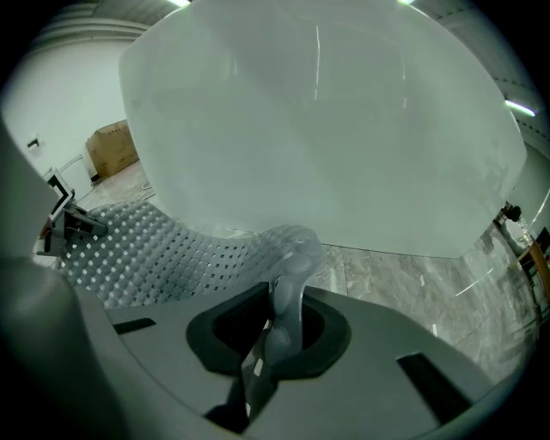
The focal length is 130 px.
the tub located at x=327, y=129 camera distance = 172 mm
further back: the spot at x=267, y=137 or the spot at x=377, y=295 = The spot at x=377, y=295
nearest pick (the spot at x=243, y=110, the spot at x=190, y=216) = The spot at x=243, y=110
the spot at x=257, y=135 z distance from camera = 202 mm
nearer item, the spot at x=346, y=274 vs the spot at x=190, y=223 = The spot at x=346, y=274
